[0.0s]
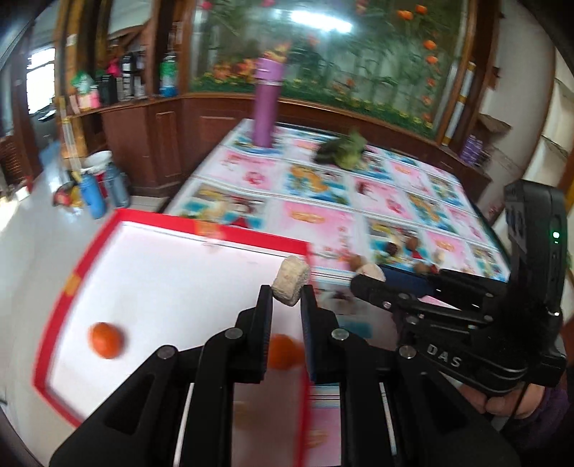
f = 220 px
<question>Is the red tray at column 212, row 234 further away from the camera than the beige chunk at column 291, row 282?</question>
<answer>yes</answer>
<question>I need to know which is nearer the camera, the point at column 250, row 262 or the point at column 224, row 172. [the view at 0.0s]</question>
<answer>the point at column 250, row 262</answer>
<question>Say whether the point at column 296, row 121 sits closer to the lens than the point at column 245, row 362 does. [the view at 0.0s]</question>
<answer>no</answer>
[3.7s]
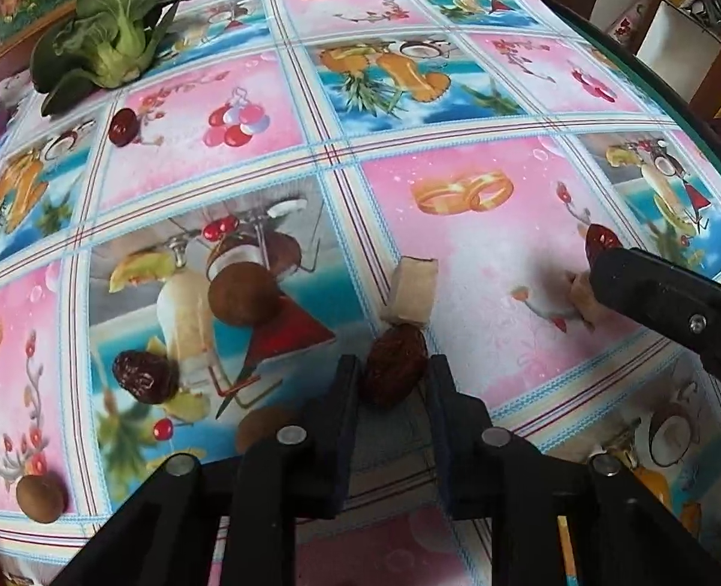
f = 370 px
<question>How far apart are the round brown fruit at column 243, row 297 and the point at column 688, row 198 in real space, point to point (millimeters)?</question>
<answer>284 mm</answer>
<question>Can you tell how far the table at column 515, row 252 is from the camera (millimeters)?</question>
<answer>152 mm</answer>
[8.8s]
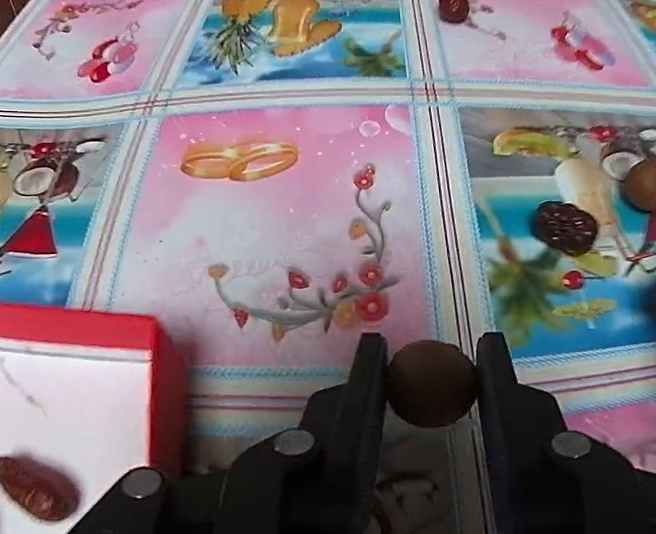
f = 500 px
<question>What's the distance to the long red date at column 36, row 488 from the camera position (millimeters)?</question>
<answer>126 mm</answer>
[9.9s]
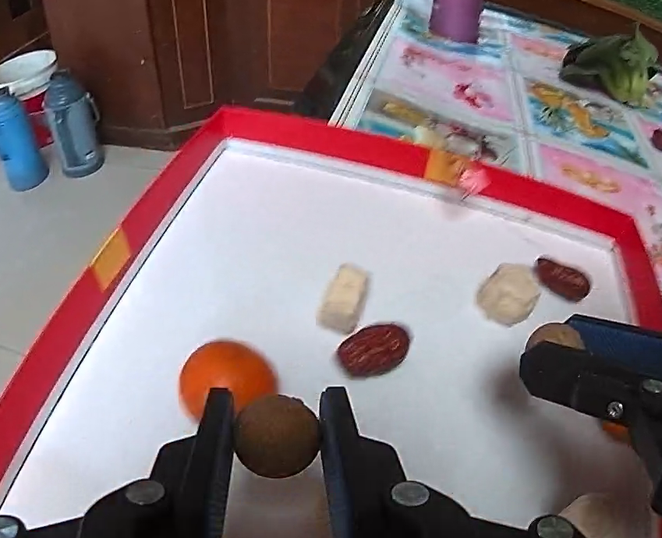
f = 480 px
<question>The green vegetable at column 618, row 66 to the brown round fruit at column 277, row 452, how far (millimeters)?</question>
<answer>544 mm</answer>
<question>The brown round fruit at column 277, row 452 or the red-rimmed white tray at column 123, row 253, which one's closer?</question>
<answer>the brown round fruit</answer>
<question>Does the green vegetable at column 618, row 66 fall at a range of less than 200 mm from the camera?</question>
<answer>no</answer>
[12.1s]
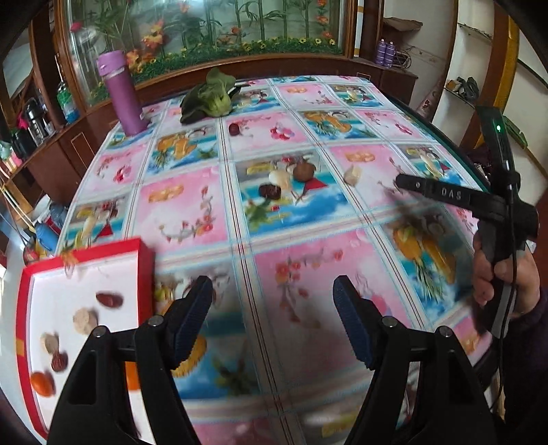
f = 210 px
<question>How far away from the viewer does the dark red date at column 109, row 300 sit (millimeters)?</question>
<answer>148 mm</answer>
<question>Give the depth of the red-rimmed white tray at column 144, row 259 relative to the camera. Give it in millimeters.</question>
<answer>168 mm</answer>
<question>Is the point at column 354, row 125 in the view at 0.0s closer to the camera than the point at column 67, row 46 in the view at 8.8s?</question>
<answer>no</answer>
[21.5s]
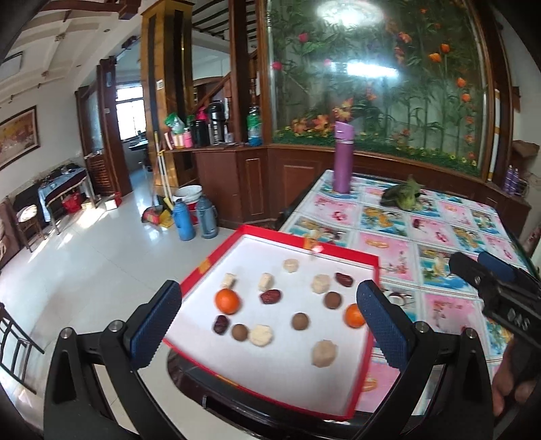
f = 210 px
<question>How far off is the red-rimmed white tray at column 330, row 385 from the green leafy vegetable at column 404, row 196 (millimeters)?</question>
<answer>519 mm</answer>
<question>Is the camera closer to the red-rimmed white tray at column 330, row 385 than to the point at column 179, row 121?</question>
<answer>yes</answer>
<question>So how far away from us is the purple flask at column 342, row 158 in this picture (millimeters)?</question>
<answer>575 mm</answer>
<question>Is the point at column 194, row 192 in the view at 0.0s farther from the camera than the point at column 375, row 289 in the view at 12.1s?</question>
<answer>yes</answer>
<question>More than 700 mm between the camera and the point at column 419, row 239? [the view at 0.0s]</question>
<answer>no</answer>
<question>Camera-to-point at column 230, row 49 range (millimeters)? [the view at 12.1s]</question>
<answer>894 mm</answer>
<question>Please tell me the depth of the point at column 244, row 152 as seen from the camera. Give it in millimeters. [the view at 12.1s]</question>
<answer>300 mm</answer>
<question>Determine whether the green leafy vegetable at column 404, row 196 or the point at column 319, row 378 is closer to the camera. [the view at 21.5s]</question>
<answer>the point at column 319, row 378</answer>
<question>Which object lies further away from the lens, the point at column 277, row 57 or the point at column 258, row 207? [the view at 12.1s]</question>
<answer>the point at column 277, row 57</answer>
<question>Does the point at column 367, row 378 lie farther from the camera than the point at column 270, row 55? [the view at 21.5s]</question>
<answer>no</answer>
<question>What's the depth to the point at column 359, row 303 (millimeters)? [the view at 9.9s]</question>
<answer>188 mm</answer>
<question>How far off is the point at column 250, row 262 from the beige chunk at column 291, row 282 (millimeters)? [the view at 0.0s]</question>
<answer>147 mm</answer>
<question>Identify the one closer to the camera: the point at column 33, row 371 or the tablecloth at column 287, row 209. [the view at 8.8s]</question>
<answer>the point at column 33, row 371</answer>
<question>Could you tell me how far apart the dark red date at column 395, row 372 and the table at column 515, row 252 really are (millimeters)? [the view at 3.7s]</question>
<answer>80 mm</answer>
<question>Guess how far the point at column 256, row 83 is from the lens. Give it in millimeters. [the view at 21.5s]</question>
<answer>1459 mm</answer>
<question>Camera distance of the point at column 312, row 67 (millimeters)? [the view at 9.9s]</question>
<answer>1406 mm</answer>
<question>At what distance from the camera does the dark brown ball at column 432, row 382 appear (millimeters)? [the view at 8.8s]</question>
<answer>104 mm</answer>
